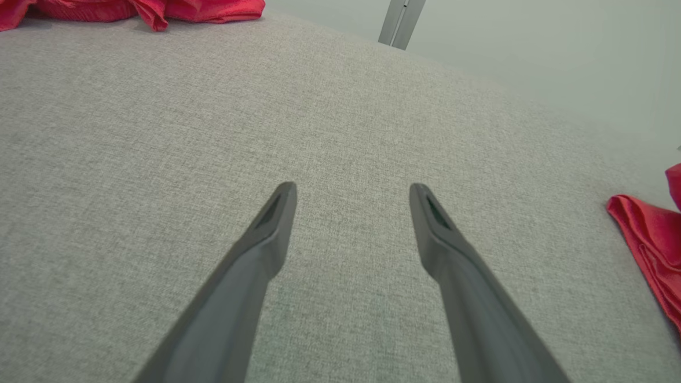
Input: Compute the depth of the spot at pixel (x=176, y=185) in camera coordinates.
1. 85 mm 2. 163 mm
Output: 2. 163 mm
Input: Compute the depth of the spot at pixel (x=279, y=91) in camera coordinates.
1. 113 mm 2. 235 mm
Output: 2. 235 mm
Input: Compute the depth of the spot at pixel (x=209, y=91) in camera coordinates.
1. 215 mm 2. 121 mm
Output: 1. 215 mm
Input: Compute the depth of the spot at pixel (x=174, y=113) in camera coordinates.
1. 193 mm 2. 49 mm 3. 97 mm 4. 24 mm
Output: 1. 193 mm
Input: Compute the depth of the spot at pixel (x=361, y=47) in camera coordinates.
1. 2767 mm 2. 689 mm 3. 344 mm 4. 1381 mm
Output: 3. 344 mm
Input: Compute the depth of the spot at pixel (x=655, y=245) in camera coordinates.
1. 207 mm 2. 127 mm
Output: 1. 207 mm
